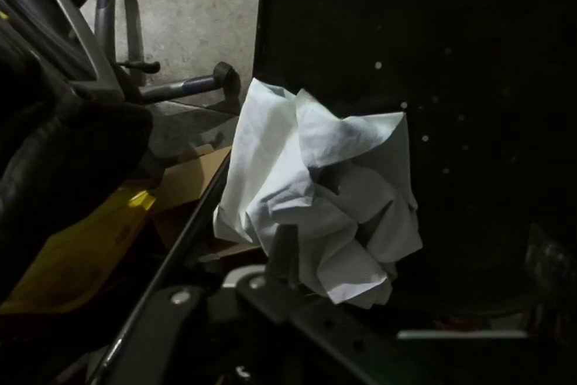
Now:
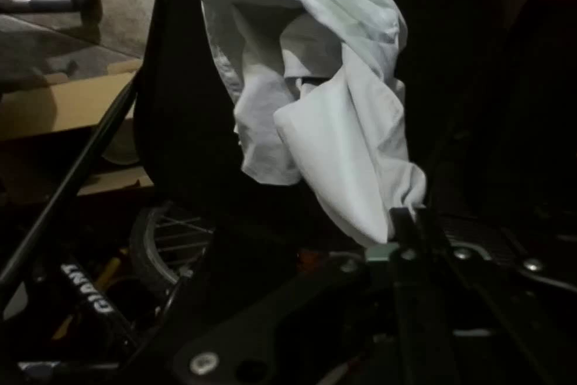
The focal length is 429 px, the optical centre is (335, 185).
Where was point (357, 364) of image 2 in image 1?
on the gripper
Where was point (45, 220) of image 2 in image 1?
[153, 294]
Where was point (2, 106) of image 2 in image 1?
[164, 179]
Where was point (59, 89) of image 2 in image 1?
[206, 159]
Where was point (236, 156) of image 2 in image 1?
hidden
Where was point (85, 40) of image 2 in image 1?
[228, 112]
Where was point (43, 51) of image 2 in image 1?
[197, 128]
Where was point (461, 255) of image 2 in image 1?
on the gripper
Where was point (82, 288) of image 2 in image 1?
hidden
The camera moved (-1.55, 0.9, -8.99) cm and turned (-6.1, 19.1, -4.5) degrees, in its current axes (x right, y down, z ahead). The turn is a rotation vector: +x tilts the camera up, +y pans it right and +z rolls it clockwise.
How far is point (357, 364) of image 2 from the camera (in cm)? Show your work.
Same point in image 1: it moves with the camera, so can't triangulate
Depth by eye: about 9.1 cm
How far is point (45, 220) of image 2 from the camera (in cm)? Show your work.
Same point in image 1: (153, 294)
Lens distortion: small
Without the rotation = (153, 294) rotated by (6.1, -19.1, 4.5) degrees = (-54, 242)
Parallax in x = -54 - 45 = -99 px
Pixels from centre = -54 - 335 = -389 px
Depth = (focal length * move right - pixels from centre * move ahead) / parallax = (429 * (-1.55) - (-389) * (-8.99)) / (-99) = (-664.95 - 3497.11) / (-99) = -4162.06 / (-99) = 42.0 cm
